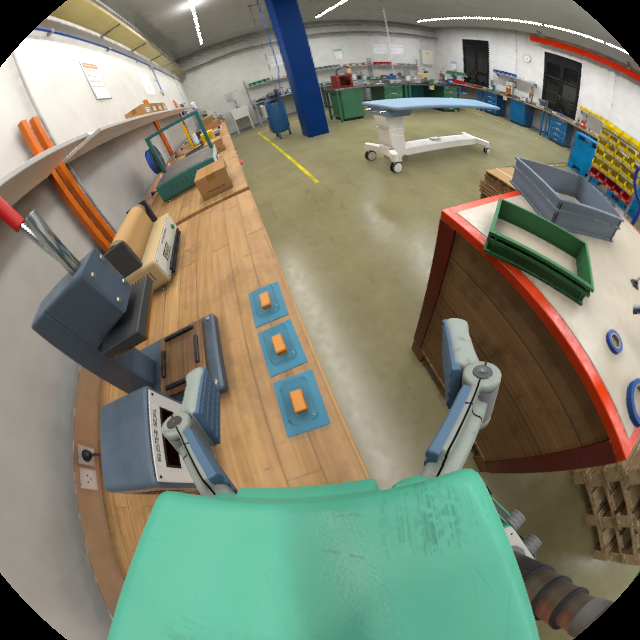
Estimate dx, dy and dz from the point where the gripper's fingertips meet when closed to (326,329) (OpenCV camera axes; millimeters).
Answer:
(38, 36, 1383)

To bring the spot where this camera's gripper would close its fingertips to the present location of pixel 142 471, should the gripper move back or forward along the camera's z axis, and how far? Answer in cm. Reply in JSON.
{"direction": "forward", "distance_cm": 10.3}

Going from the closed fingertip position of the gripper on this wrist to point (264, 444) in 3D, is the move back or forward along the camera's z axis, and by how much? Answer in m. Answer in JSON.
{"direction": "forward", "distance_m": 0.267}

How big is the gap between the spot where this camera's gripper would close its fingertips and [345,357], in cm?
128.1

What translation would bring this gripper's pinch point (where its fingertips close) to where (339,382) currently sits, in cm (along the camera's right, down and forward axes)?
(10.5, 31.8, 118.5)

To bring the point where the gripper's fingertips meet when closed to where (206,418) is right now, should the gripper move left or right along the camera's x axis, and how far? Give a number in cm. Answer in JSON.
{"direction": "left", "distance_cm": 5.2}

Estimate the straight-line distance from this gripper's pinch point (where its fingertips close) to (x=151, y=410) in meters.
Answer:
0.32

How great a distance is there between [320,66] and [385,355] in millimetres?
9372

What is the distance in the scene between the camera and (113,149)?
951mm

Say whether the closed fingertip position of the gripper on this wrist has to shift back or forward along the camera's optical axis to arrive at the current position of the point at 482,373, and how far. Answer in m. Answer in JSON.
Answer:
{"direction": "back", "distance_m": 0.054}

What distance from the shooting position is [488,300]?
1.865 ft

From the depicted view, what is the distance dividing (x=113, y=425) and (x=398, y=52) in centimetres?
1154.0

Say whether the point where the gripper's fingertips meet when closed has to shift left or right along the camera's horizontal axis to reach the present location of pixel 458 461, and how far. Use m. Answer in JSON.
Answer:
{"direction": "right", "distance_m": 0.037}

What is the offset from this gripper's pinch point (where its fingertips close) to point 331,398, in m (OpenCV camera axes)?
(0.019, 0.116, 0.293)

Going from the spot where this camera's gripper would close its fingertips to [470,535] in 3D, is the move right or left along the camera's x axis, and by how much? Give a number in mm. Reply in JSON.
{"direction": "right", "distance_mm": 22}

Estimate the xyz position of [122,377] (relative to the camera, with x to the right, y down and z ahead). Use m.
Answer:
(-0.422, 0.123, 0.396)

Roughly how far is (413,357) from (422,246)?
0.94 m

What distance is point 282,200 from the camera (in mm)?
2518

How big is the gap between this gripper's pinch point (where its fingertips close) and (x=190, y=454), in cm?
7.7

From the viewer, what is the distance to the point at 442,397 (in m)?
1.14
